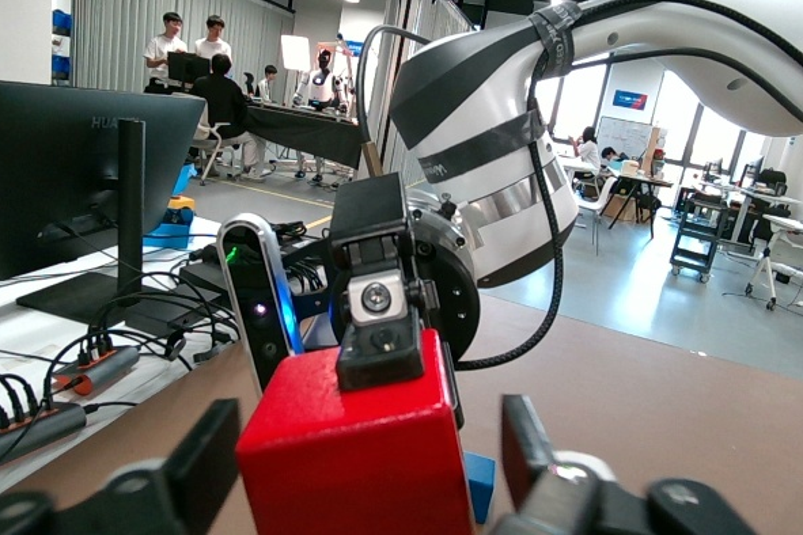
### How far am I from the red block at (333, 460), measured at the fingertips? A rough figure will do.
Around 2 cm, I'd say.

